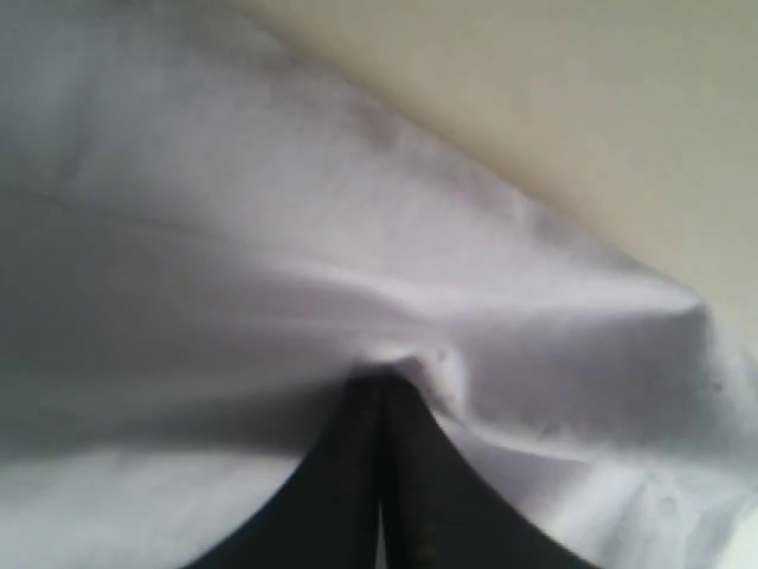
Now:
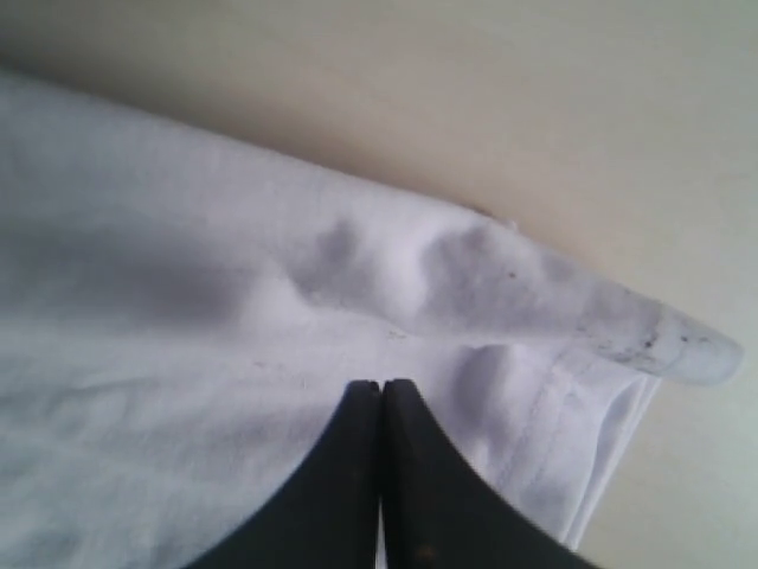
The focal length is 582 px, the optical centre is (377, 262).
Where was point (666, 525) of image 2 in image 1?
out of view
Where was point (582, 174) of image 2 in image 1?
out of view
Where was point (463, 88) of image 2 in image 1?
out of view
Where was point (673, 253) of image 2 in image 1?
out of view
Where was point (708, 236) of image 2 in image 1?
out of view
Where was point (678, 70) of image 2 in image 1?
out of view
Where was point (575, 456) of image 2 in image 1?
out of view
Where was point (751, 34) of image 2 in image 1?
out of view
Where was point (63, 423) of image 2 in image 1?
hidden
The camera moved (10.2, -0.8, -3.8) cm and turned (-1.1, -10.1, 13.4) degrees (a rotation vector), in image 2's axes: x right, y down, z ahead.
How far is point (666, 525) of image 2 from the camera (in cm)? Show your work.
Same point in image 1: out of view, so can't triangulate
Estimated depth ≈ 17.2 cm
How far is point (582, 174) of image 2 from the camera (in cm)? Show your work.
Same point in image 1: out of view, so can't triangulate
Estimated depth ≈ 14.9 cm
